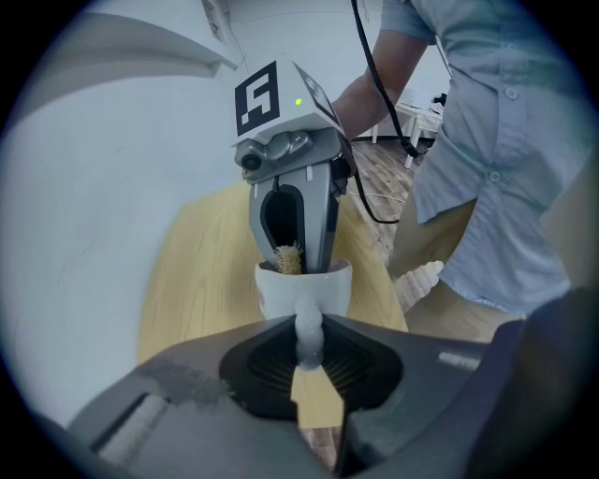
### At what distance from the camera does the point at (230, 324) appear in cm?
~20.6 cm

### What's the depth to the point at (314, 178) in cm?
~11.0 cm

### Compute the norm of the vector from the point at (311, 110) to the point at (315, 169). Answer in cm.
~4.5 cm

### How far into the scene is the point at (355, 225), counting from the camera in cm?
~26.3 cm

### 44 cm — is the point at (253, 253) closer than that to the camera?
yes

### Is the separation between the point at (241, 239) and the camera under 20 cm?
no

